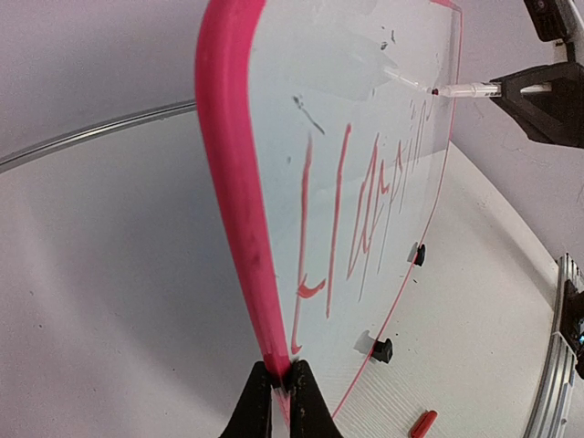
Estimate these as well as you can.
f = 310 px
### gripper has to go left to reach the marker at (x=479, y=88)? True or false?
False.

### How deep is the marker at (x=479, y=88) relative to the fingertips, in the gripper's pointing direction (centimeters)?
About 12.6 cm.

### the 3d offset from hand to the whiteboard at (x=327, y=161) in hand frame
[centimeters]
Right 0.9 cm; up 6.9 cm; forward 0.0 cm.

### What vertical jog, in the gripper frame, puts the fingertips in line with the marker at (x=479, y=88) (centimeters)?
Up 9.0 cm.

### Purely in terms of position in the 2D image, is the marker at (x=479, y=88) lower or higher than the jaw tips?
Higher.

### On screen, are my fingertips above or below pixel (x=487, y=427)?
Above.

